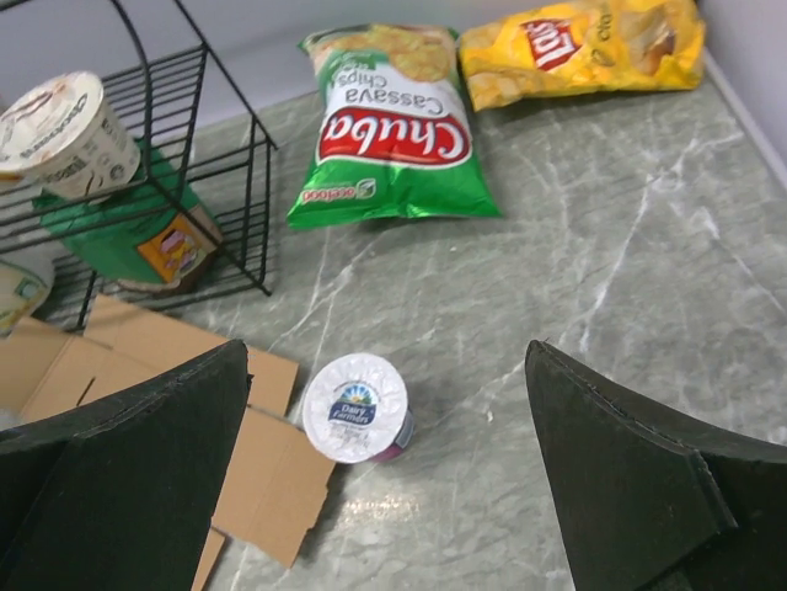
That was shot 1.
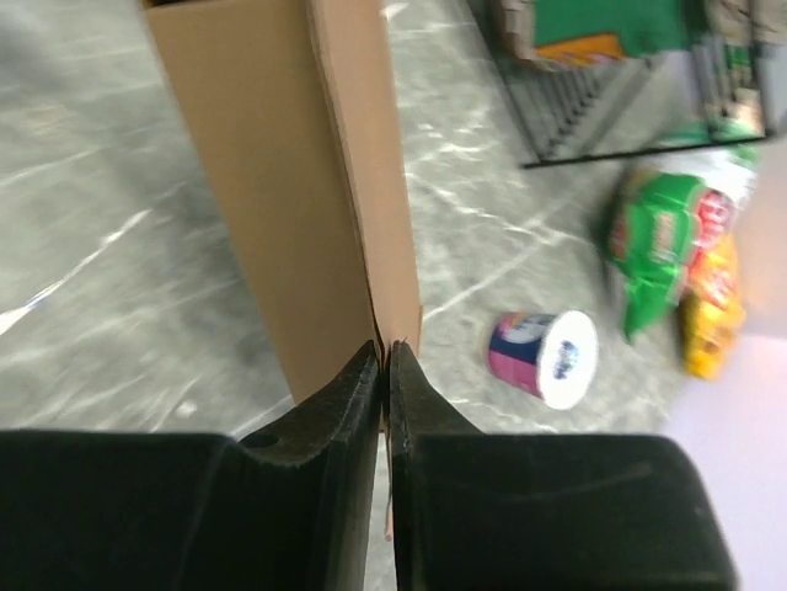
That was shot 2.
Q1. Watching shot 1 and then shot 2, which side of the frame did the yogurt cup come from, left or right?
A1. Left.

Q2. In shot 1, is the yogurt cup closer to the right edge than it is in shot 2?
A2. No.

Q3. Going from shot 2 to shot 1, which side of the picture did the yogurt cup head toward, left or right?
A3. Left.

